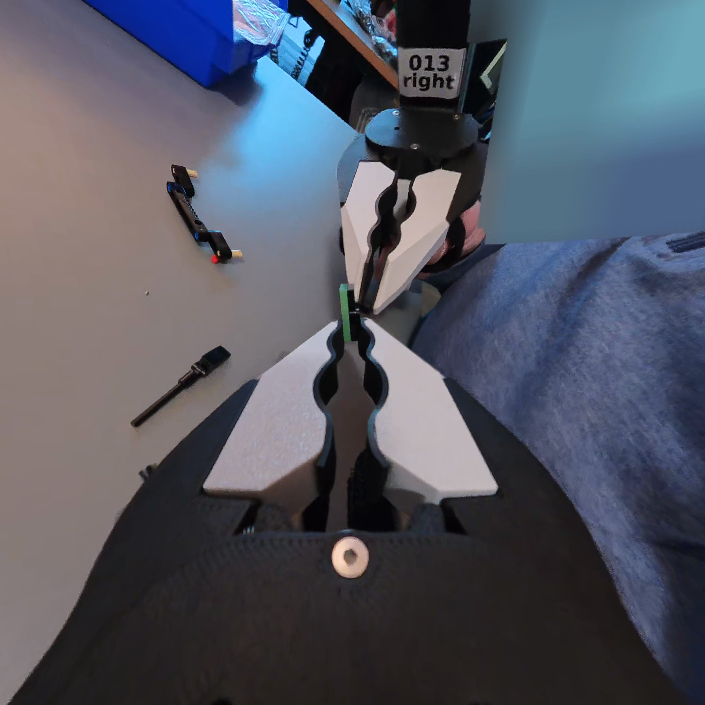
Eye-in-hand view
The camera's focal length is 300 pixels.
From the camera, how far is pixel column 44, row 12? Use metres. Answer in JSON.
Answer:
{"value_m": 0.232}
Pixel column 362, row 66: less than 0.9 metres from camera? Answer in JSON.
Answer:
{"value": false}
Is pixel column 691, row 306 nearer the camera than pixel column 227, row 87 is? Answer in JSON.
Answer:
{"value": true}
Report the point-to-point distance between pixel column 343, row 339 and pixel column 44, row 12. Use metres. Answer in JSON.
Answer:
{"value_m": 0.367}
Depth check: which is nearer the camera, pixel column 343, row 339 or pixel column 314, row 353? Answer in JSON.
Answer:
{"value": "pixel column 314, row 353"}
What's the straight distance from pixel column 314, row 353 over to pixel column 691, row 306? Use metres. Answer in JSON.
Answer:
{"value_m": 0.166}
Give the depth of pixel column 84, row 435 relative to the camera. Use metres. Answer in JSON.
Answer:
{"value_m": 0.123}
